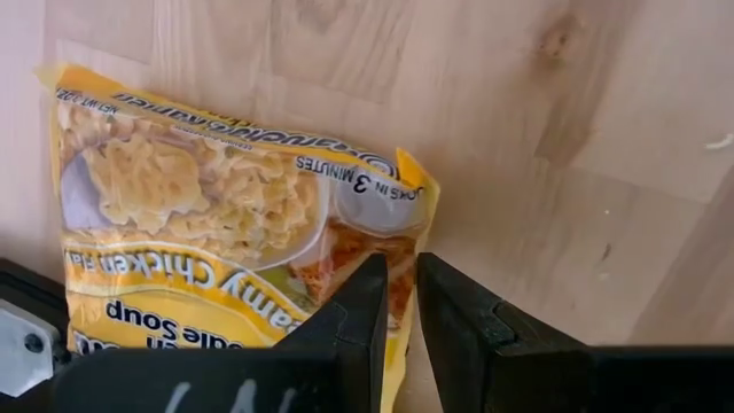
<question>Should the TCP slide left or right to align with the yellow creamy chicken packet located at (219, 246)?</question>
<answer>Left</answer>
